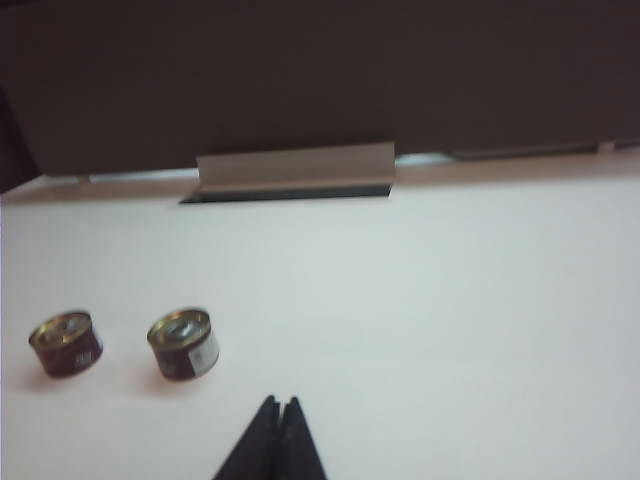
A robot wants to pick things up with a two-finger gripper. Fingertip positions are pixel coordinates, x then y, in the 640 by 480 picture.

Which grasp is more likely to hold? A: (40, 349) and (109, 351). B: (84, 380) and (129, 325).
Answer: A

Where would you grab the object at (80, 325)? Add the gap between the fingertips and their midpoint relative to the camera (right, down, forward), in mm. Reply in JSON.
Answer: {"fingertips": [[30, 373], [111, 332]], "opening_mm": 76, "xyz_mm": [-244, 109, 441]}

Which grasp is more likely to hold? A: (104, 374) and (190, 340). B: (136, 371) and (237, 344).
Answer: B

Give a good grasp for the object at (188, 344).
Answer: [[144, 370], [228, 335]]

